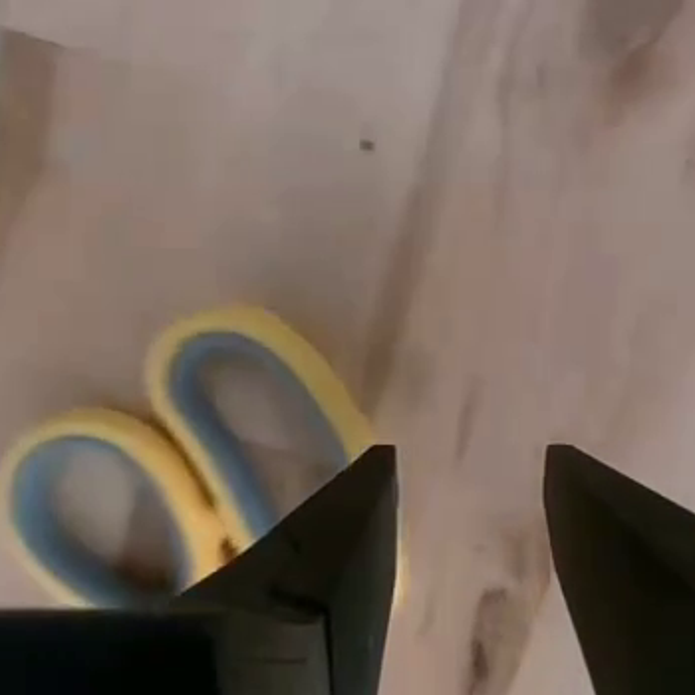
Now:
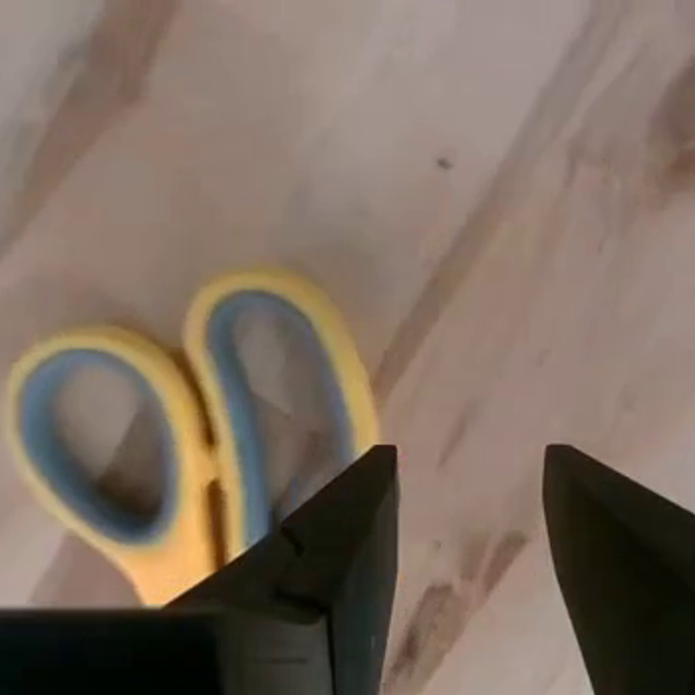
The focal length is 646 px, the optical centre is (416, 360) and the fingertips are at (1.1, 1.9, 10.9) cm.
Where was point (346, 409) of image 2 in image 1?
[335, 432]
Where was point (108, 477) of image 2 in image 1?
[123, 563]
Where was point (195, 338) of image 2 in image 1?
[162, 394]
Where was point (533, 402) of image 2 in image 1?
[534, 375]
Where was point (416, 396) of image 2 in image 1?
[409, 397]
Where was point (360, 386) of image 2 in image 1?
[344, 404]
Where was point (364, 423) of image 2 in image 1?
[356, 439]
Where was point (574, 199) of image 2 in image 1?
[518, 141]
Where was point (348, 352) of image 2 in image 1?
[322, 374]
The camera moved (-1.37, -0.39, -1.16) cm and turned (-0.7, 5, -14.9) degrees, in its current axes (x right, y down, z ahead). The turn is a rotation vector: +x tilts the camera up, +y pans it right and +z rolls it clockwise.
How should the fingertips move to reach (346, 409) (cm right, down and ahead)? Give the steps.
Match in image 1: (335, 432)
Lens distortion: small
With the camera's turn undone = (335, 432) rotated by (0.7, -5, 14.9) degrees = (263, 394)
Shift in x = 263 - 346 = -83 px
Pixels from centre = 263 - 416 = -153 px
Depth = (focal length * move right - pixels from centre * move ahead) / shift = (646 * (-1.37) - (-153) * (-1.16)) / (-83) = (-885.02 - 177.48) / (-83) = -1062.5 / (-83) = 12.8 cm
Right of the camera = (x - centre x) * depth / focal length = (346 - 416) * 12.8 / 646 = -1.4 cm
Down from the camera = (y - centre y) * depth / focal length = (409 - 360) * 12.8 / 646 = 1.0 cm
From the fingertips = (right, down, depth) - fingertips = (-1.4, 1.0, 12.8) - (1.1, 1.9, 10.9) = (-2.5, -0.9, 1.9) cm
Between the fingers? no
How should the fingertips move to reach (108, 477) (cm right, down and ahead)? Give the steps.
Match in image 1: (123, 563)
Lens distortion: small
With the camera's turn undone = (123, 563) rotated by (0.7, -5, 14.9) degrees = (9, 471)
Shift in x = 9 - 108 = -99 px
Pixels from centre = 9 - 416 = -407 px
Depth = (focal length * move right - pixels from centre * move ahead) / shift = (646 * (-1.37) - (-407) * (-1.16)) / (-99) = (-885.02 - 472.12) / (-99) = -1357.14 / (-99) = 13.7 cm
Right of the camera = (x - centre x) * depth / focal length = (108 - 416) * 13.7 / 646 = -6.5 cm
Down from the camera = (y - centre y) * depth / focal length = (477 - 360) * 13.7 / 646 = 2.5 cm
From the fingertips = (right, down, depth) - fingertips = (-6.5, 2.5, 13.7) - (1.1, 1.9, 10.9) = (-7.6, 0.6, 2.8) cm
Between the fingers? no
